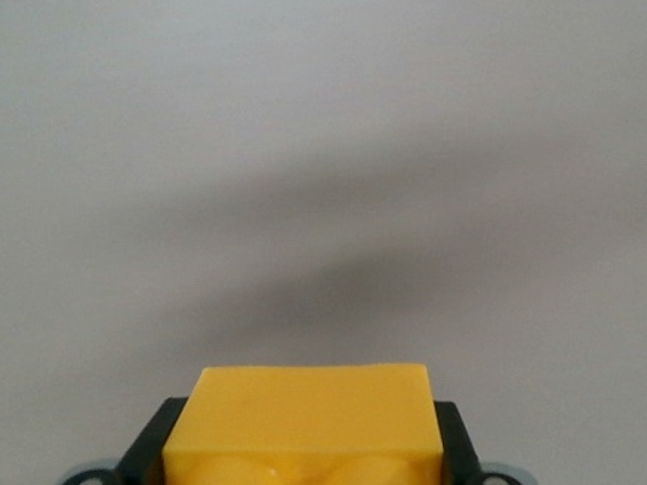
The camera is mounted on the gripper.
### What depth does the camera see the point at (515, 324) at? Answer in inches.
Estimated at 14.7 inches.

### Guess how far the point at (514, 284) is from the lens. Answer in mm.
I'd estimate 366 millimeters.

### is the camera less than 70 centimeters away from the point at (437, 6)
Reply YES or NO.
YES

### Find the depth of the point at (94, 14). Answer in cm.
I'd say 31.1 centimeters.

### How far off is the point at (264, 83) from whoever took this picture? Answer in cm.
About 32.5 centimeters from the camera.

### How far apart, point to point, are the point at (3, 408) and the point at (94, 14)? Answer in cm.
About 24.9 centimeters apart.

